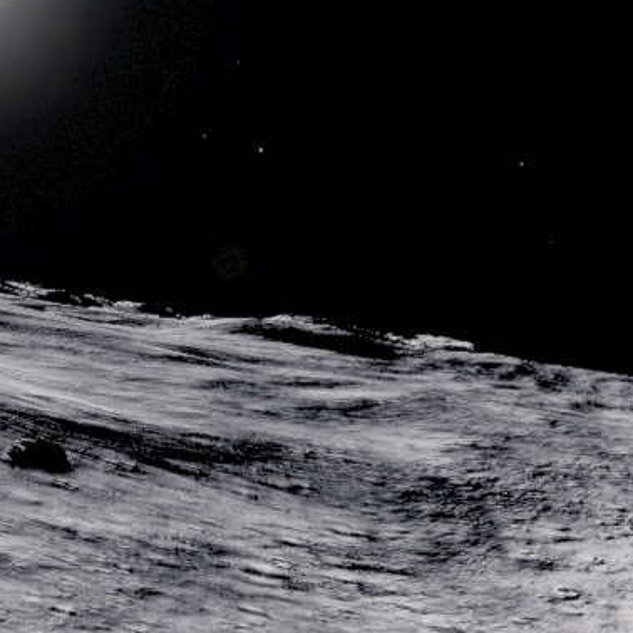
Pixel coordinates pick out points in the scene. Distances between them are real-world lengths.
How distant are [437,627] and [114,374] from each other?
52.3 m

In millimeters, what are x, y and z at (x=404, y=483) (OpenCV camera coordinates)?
(6348, 12304, 37683)

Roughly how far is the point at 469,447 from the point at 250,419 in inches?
949

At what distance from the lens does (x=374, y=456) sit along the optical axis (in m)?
44.4

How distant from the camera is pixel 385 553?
2371cm

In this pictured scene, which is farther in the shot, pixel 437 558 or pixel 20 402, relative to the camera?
pixel 20 402

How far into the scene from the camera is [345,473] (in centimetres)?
3704

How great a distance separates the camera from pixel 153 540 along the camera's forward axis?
16.8 meters

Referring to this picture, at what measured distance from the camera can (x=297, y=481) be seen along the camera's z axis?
3230 centimetres

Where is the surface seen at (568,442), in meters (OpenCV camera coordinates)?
(30.92, 16.03, 64.40)

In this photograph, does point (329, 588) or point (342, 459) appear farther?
point (342, 459)

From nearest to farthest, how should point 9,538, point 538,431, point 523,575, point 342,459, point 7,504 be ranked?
point 9,538 < point 7,504 < point 523,575 < point 342,459 < point 538,431

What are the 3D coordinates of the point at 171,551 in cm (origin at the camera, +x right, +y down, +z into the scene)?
(-453, 750, 1628)

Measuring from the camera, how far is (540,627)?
1832cm

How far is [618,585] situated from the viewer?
2463 centimetres

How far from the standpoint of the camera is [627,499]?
42667 mm

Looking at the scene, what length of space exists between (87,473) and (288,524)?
906 centimetres

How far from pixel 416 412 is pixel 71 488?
58016mm

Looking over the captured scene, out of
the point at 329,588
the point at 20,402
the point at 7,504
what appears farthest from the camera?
the point at 20,402

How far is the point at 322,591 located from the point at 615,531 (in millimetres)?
26075

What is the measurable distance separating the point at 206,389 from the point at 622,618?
49798 millimetres

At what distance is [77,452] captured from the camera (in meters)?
24.1

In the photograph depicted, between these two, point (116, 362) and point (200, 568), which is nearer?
point (200, 568)
